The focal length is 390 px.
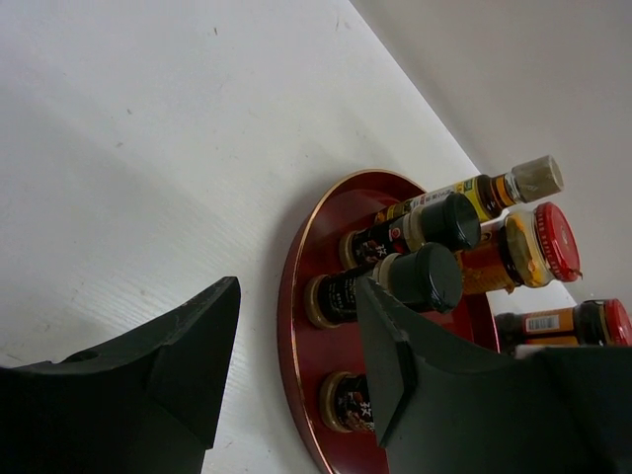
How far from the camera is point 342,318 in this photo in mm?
264

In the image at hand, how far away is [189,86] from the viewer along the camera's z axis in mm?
266

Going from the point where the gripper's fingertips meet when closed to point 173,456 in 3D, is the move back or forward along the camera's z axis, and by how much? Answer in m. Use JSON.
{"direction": "back", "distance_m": 0.065}

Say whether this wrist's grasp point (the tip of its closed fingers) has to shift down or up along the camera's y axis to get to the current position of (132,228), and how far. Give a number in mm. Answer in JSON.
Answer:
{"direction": "up", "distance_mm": 24}

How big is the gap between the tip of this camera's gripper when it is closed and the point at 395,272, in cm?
9.1

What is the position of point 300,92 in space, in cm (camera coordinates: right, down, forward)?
(-0.7, -13.7, 34.9)

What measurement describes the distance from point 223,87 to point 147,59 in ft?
0.185

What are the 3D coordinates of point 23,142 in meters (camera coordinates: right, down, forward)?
(-0.142, -0.050, 0.189)

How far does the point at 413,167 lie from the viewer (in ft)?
1.492

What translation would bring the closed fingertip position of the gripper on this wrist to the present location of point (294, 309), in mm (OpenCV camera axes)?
(-5, 31, 123)

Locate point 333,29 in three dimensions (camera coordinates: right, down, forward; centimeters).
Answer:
(2.7, -23.3, 41.8)

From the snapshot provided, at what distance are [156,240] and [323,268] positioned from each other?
0.130 m

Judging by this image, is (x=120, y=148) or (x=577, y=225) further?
(x=577, y=225)

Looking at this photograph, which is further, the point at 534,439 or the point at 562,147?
the point at 562,147

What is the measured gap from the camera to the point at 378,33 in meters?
0.493

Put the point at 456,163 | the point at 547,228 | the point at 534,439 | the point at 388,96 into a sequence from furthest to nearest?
the point at 456,163 > the point at 388,96 > the point at 547,228 > the point at 534,439

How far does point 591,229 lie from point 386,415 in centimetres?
72.5

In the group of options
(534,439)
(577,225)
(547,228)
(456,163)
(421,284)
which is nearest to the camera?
(534,439)

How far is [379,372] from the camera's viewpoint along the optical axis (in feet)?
0.342

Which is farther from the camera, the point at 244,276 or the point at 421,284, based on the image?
the point at 244,276

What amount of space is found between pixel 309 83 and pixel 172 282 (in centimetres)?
23.6

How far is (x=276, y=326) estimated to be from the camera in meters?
0.263

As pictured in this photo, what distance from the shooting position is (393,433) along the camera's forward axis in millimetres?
87

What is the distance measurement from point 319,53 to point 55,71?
25.1 cm

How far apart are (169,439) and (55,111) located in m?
0.196

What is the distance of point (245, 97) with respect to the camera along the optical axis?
0.300 m

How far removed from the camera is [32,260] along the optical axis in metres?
0.179
